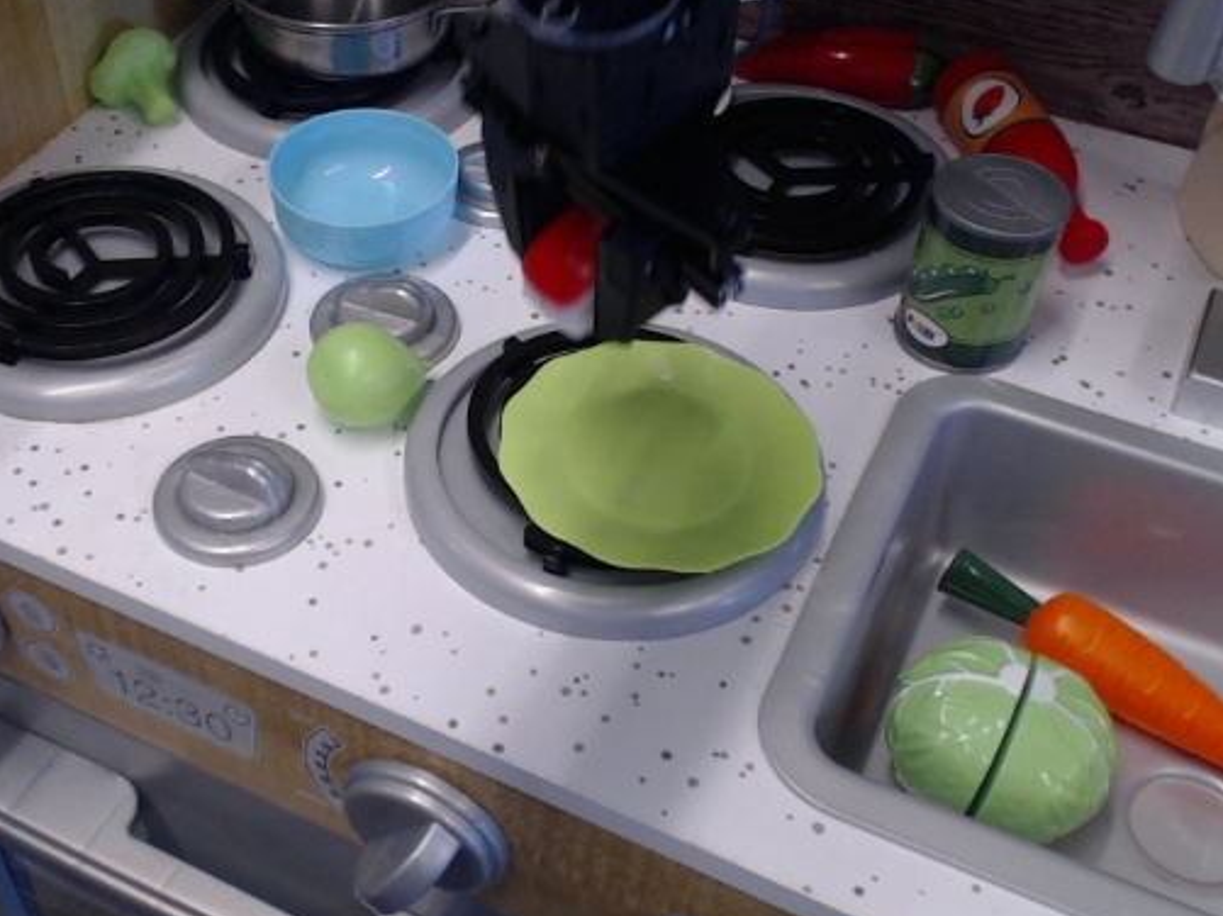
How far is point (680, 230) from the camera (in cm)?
37.1
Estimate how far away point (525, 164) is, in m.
0.394
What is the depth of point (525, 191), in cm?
40.7
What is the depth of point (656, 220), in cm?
36.6
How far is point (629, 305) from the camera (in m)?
0.387
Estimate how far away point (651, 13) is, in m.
0.325
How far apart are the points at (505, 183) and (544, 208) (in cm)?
2.2
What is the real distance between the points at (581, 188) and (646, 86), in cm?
4.5
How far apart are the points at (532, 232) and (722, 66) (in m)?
0.080
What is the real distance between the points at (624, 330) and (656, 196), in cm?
5.4
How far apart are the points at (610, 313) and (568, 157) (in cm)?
5.1
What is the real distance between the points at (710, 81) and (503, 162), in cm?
5.9
